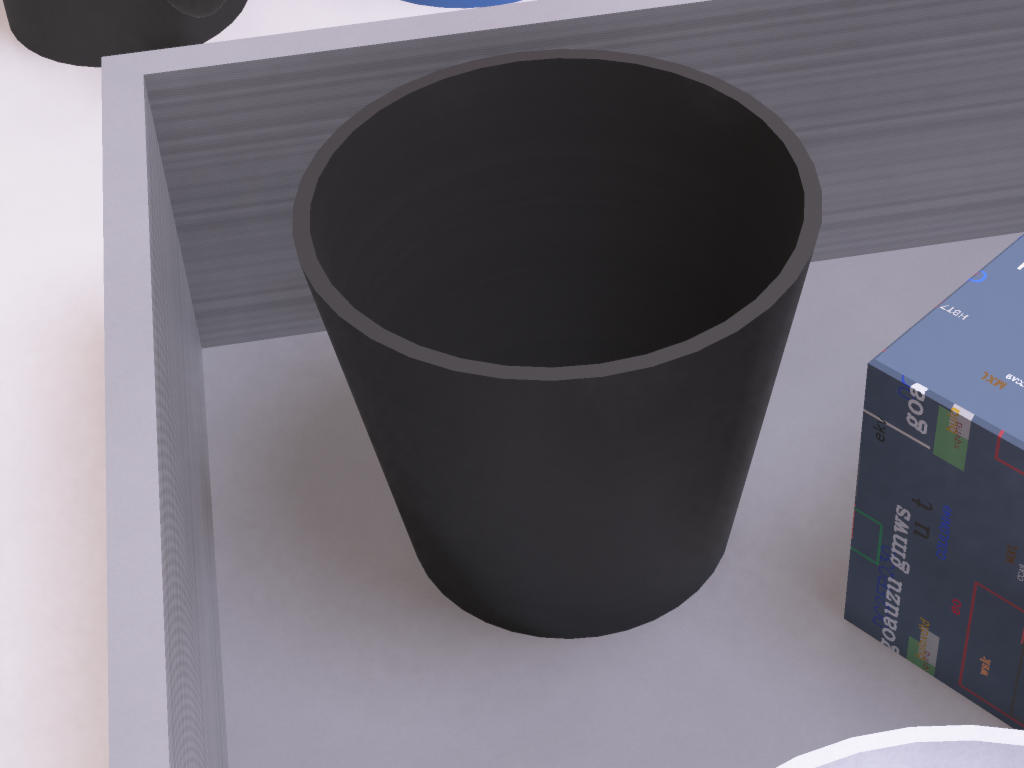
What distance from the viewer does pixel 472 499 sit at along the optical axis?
1.132ft

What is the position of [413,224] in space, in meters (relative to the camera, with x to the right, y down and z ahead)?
(-0.019, -0.030, 0.382)

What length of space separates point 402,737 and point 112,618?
86mm

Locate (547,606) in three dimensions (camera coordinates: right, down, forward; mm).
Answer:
(6, 41, 368)

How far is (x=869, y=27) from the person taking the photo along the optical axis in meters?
0.410

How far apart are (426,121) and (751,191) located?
62 millimetres

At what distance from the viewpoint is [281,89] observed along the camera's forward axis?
399 millimetres

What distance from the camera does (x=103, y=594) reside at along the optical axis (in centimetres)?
39.4

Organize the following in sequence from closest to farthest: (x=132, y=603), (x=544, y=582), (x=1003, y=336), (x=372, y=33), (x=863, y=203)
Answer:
(x=132, y=603), (x=1003, y=336), (x=544, y=582), (x=372, y=33), (x=863, y=203)

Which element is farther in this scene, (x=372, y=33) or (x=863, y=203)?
(x=863, y=203)

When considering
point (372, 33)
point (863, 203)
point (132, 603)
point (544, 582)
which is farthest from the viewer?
point (863, 203)

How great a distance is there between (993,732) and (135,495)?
5.51 inches

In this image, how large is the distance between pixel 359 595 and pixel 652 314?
8.0cm

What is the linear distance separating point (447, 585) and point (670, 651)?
0.143 feet

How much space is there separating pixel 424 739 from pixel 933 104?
17.4 cm

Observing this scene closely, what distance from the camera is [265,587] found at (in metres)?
0.390

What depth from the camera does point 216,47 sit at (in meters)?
0.397

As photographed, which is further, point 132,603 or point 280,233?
point 280,233

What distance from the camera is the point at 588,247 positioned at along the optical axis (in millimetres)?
397

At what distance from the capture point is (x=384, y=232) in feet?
1.234

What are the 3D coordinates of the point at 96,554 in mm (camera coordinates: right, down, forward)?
(-83, 34, 402)

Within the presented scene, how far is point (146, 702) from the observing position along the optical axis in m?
0.280
